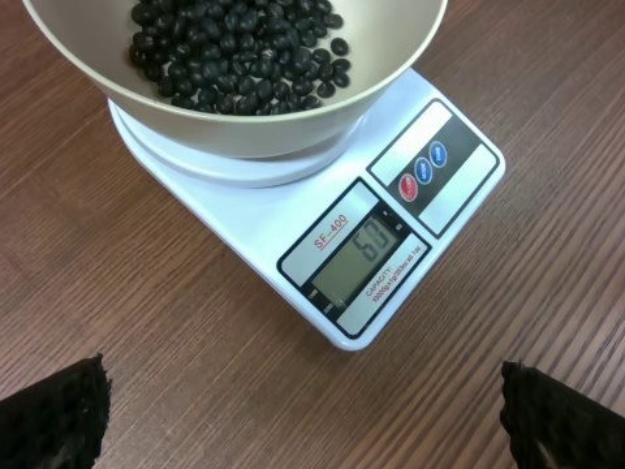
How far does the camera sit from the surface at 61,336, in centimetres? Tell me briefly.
21.0 cm.

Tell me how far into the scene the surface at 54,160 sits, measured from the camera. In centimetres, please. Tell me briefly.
23.5 cm.

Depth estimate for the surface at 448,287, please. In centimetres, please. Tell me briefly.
Somewhere near 24.4 cm.

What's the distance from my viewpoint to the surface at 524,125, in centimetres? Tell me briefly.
The camera is 28.2 cm from the surface at 524,125.

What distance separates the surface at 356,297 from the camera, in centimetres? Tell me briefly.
Depth: 21.6 cm.

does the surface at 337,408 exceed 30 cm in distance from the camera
no

